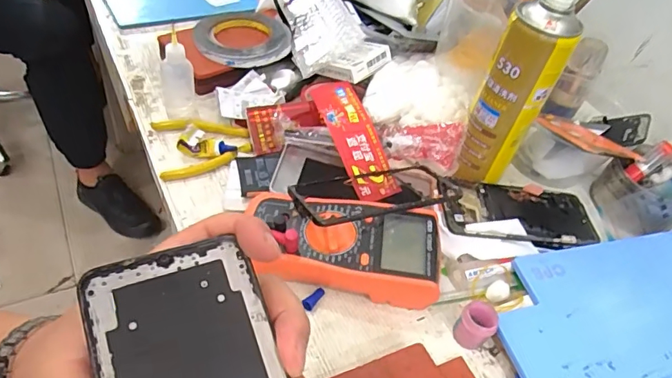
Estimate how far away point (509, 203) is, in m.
0.515
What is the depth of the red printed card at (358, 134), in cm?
54.0
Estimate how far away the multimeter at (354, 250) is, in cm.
44.8
